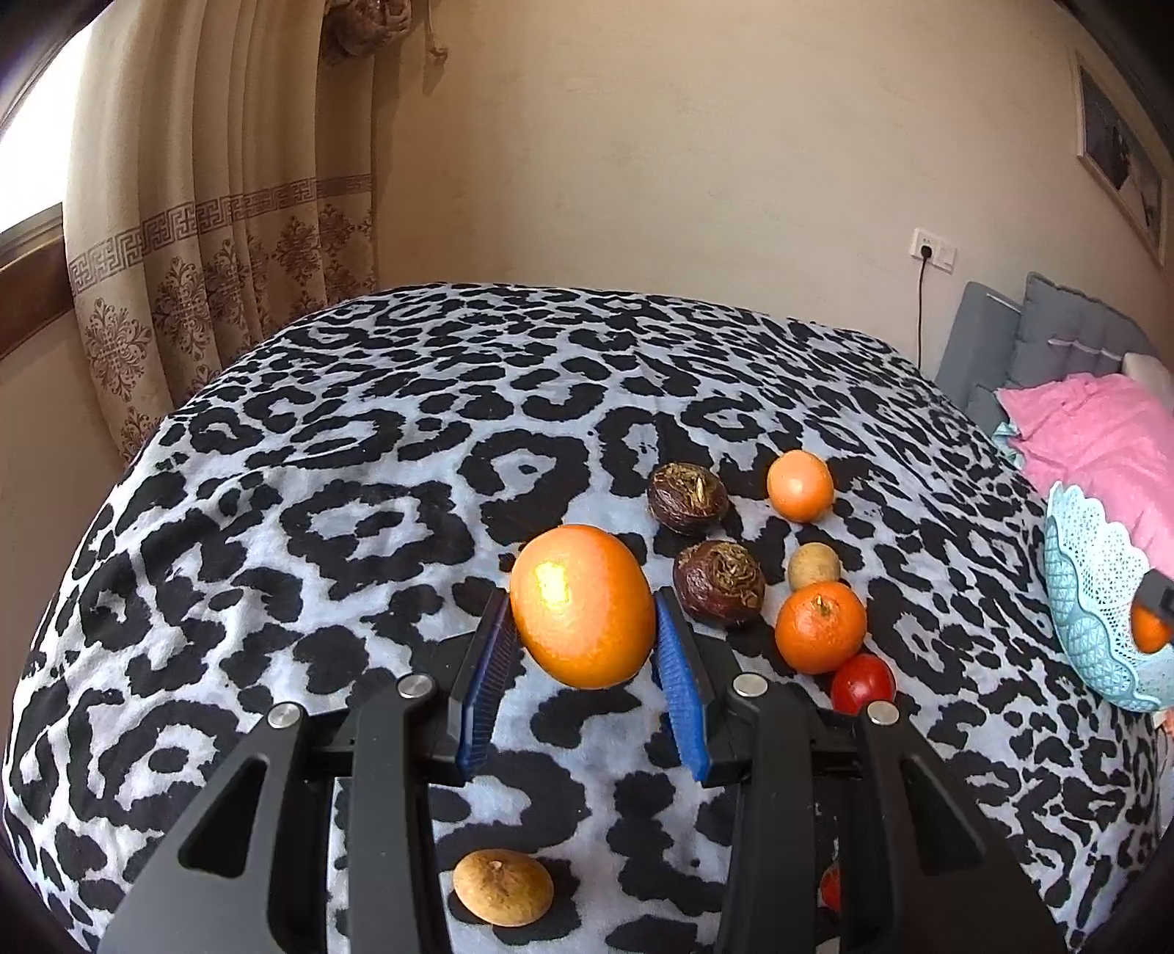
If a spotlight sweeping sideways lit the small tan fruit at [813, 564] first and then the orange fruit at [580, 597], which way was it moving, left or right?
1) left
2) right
1
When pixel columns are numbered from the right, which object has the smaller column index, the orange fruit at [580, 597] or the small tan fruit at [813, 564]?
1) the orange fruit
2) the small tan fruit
2
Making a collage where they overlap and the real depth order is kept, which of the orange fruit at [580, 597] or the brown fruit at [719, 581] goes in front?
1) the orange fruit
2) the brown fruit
1
